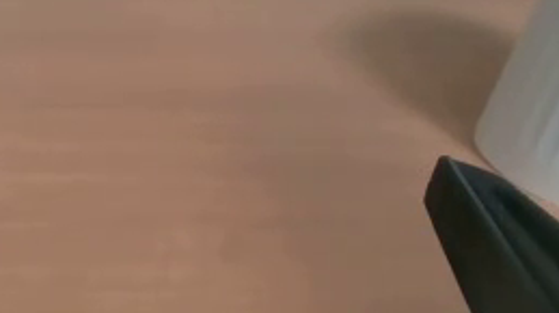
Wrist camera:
What's farther from the viewpoint: pixel <141, 275> or pixel <275, 7>?
pixel <275, 7>
When you look at this photo, can you tell me which of the two, pixel <404, 152> or pixel <229, 273>, is positioned farther away from the camera that took it?
pixel <404, 152>
How far is pixel <158, 303> from me, looking through this camera?
393 millimeters
Depth to pixel <255, 214>, please.
467 millimeters
